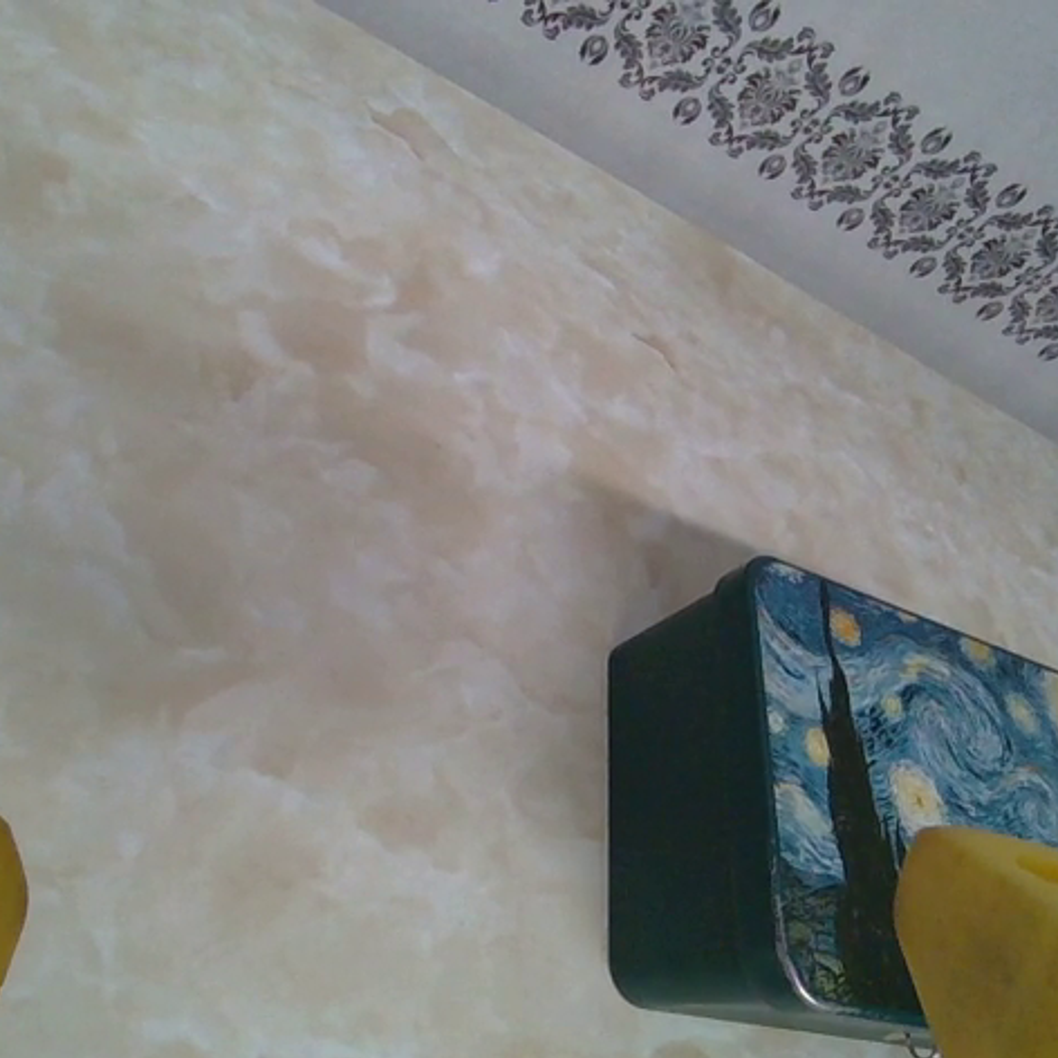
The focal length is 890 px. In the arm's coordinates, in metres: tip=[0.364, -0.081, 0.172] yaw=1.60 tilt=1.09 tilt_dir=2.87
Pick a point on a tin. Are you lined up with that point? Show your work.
Tin: at (873, 763)
Going straight down, the gripper lands at: (134, 982)
Offset right in the image ≈ 0.184 m
Offset up in the image ≈ 0.062 m
Image right, in the arm's axes = (cos(yaw), sin(yaw)) = (cos(1.60), sin(1.60)) = (-0.029, 1.000)
Image up, in the arm's axes = (-sin(yaw), cos(yaw)) = (-1.000, -0.029)
Move = offset right × image right + offset up × image up = 0.184 × (-0.029, 1.000) + 0.062 × (-1.000, -0.029) = (-0.067, 0.182) m
New position = tip + move = (0.364, -0.081) + (-0.067, 0.182) = (0.297, 0.101) m
Distance to move = √((-0.067)² + 0.182²) = 0.194 m
Lined up (within 0.02 m)? 0.194 ≥ 0.02, so no
